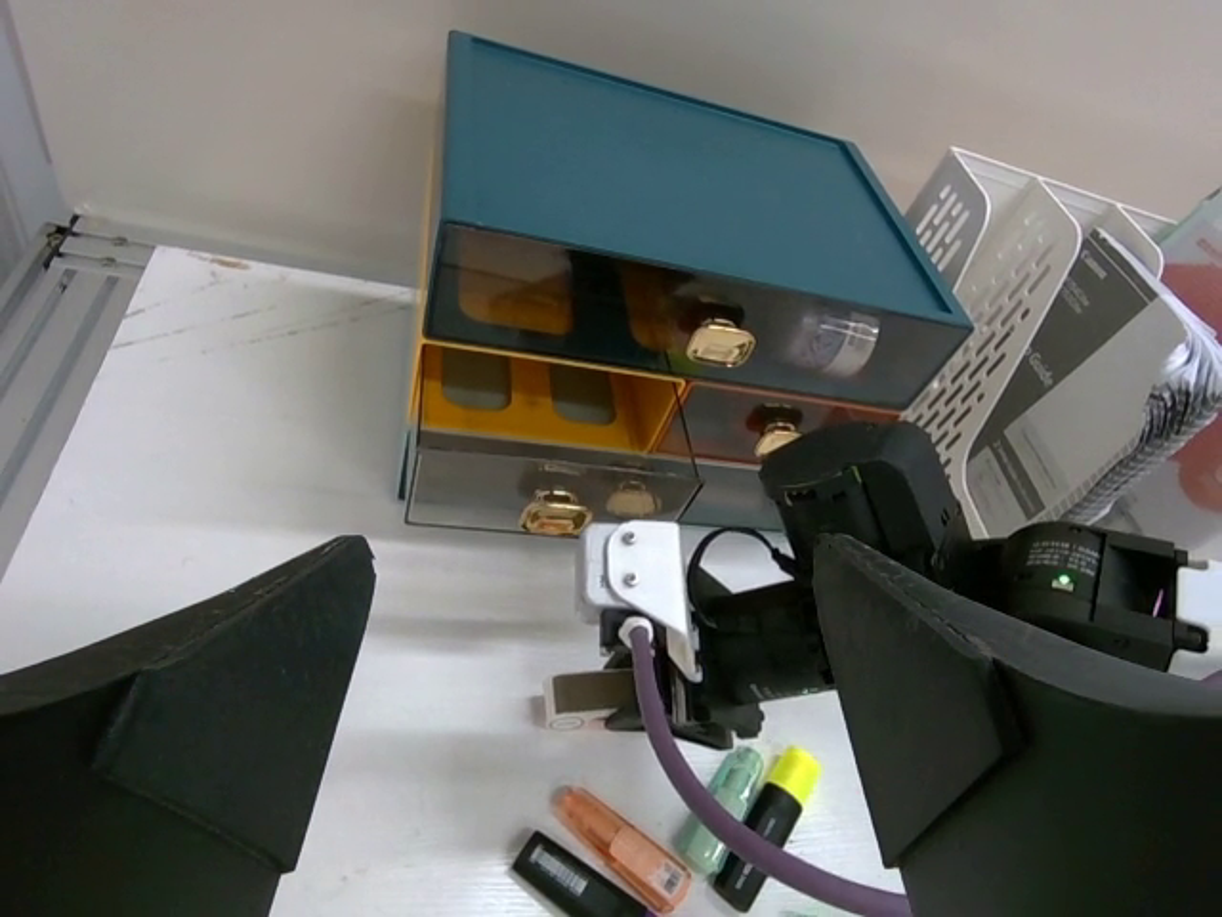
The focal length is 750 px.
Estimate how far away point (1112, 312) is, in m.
0.556
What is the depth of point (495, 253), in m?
0.376
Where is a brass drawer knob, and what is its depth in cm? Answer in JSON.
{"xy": [554, 514], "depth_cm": 40.8}
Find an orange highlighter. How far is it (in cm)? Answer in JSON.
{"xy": [631, 854], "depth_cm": 41.0}
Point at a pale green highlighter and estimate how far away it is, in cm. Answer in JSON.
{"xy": [736, 782], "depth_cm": 45.7}
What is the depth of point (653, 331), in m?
0.432
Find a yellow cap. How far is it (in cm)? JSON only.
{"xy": [795, 772], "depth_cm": 47.0}
